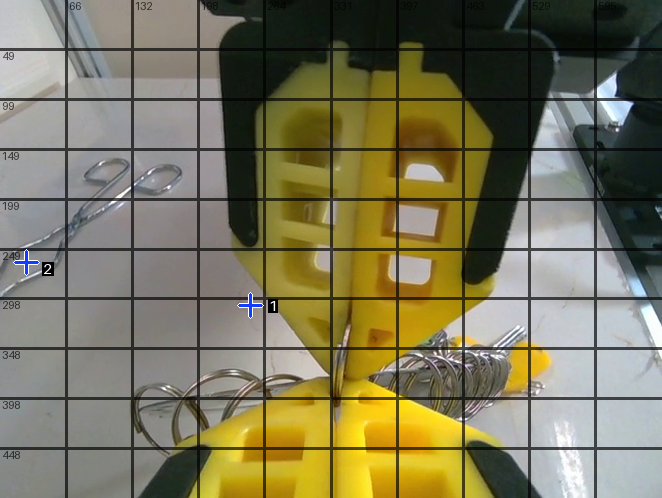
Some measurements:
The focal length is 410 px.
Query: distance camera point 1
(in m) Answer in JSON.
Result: {"estimate_m": 0.29}
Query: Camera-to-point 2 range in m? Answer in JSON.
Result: {"estimate_m": 0.33}
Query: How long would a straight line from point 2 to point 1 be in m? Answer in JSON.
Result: {"estimate_m": 0.20}
